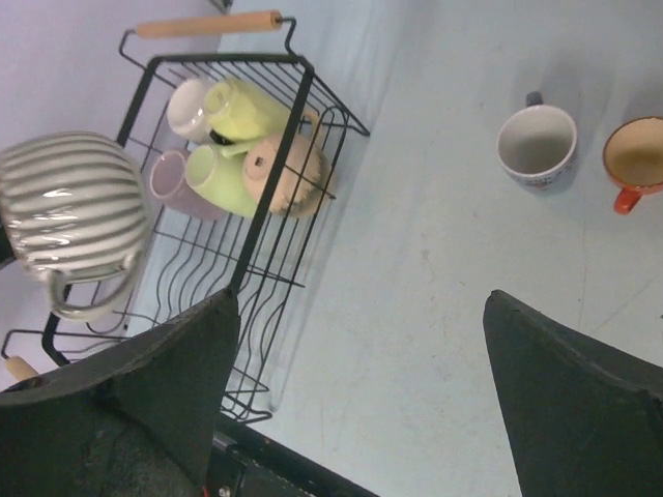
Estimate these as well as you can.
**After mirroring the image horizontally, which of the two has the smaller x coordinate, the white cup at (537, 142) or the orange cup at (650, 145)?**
the orange cup

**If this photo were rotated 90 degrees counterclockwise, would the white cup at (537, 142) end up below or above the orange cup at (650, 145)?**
below

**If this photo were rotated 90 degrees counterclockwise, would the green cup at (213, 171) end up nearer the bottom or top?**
bottom

